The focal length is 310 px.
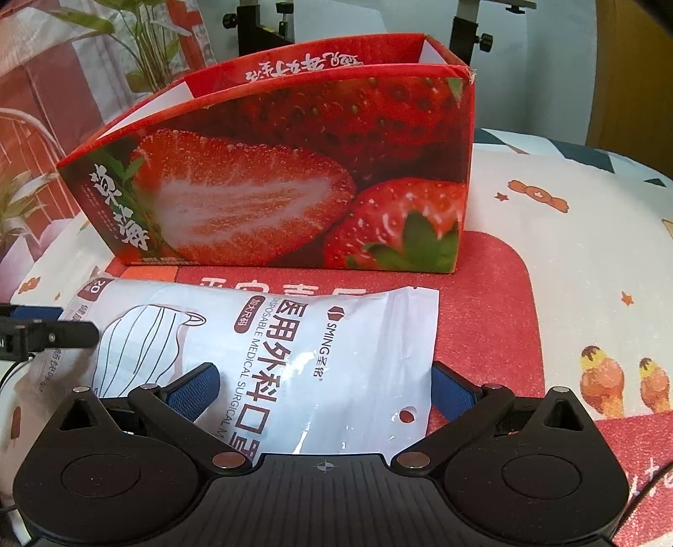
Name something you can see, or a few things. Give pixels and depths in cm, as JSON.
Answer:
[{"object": "red mat", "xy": [496, 303], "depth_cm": 17.1}, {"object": "strawberry box", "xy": [295, 185], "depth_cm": 16.3}]

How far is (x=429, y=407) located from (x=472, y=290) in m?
0.088

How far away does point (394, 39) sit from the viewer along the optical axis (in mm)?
238

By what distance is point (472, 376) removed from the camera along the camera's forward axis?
0.483ft

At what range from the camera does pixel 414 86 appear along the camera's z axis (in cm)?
10.6

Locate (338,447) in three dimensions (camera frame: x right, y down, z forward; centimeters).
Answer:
(0.8, 6.8, 12.9)

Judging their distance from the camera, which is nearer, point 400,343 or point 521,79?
point 400,343

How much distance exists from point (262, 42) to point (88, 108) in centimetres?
53.4

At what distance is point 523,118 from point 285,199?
3.736 feet

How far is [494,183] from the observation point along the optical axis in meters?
0.246

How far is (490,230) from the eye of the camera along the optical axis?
0.209m

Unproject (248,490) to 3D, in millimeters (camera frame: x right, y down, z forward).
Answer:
(-13, 35, 48)

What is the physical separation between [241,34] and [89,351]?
921mm

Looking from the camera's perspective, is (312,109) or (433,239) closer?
(312,109)

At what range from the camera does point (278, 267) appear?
0.224 m

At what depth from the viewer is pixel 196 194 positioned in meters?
0.181

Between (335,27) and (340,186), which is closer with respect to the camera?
(340,186)

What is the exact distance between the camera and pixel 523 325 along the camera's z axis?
157 mm
